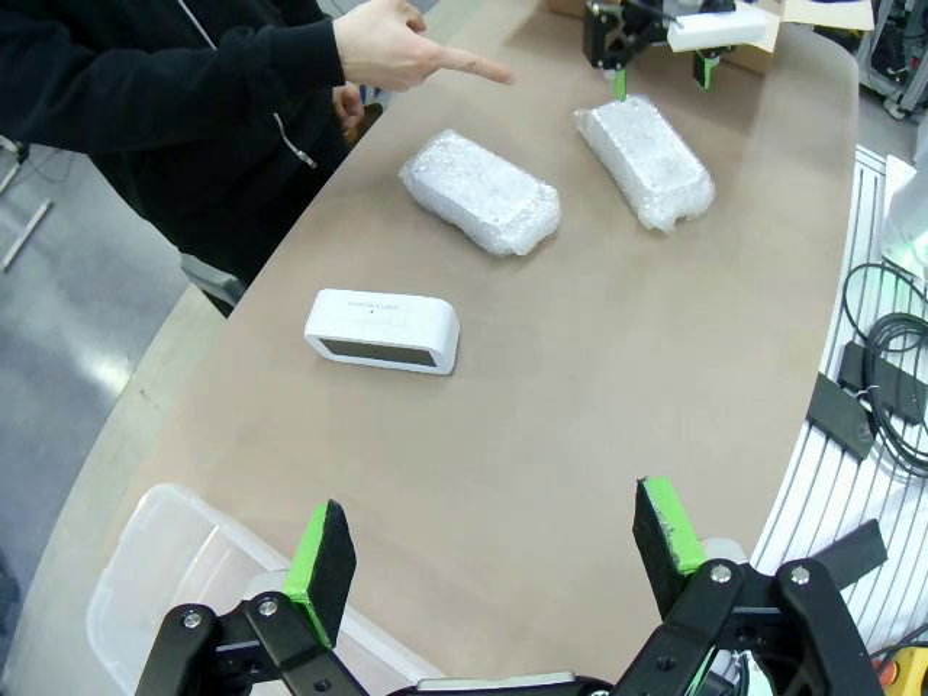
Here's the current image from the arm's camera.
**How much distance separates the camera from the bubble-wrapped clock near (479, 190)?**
50.9 cm

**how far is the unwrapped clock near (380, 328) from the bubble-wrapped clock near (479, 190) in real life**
17.6 cm

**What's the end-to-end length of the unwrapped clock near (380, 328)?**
13.8 cm

